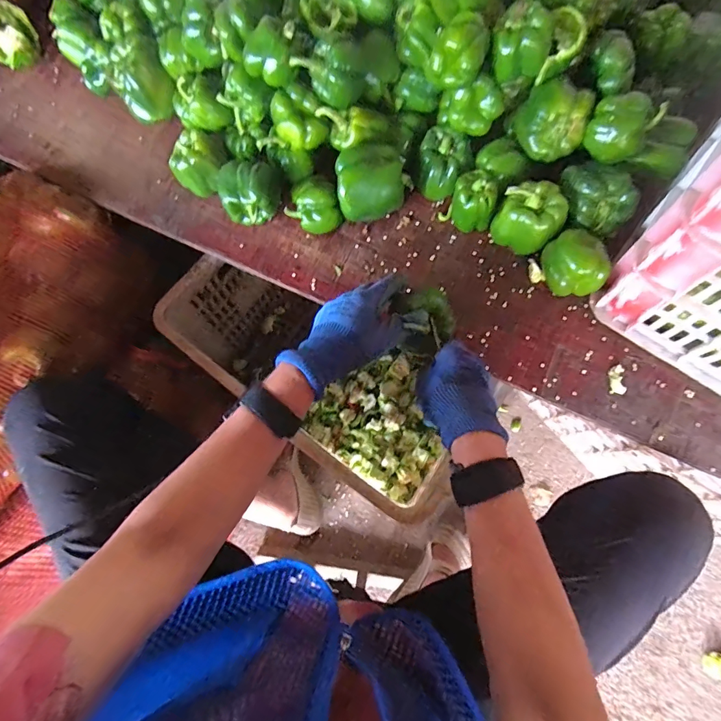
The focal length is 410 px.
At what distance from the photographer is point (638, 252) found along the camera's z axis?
0.441 metres

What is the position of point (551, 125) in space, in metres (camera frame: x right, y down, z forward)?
(0.228, -0.280, 0.493)

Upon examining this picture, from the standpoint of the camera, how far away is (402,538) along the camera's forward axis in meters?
0.783

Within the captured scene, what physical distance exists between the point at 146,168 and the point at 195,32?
201 mm

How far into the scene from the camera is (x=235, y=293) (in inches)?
30.83

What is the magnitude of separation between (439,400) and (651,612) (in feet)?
0.994

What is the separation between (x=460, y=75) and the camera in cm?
47.2

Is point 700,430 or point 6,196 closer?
point 700,430

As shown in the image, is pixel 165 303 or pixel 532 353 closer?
pixel 532 353

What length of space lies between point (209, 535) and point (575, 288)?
1.596 feet

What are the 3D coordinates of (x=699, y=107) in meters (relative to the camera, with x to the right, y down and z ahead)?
(0.473, -0.354, 0.577)

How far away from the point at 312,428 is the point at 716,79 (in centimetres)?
81.1

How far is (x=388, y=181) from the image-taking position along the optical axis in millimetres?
531

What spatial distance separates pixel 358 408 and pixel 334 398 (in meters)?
0.054

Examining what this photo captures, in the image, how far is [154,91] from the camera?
24.43 inches

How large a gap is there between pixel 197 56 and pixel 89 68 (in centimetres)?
24.2

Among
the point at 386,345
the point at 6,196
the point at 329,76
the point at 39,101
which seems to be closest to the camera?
the point at 386,345

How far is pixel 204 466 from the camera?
349 millimetres

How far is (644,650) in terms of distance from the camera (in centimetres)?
70.8

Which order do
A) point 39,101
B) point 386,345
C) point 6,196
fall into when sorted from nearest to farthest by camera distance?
point 386,345, point 6,196, point 39,101

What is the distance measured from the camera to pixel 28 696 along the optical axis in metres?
0.192

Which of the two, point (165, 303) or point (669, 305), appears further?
point (165, 303)

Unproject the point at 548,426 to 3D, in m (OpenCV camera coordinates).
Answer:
(0.365, 0.129, 0.802)
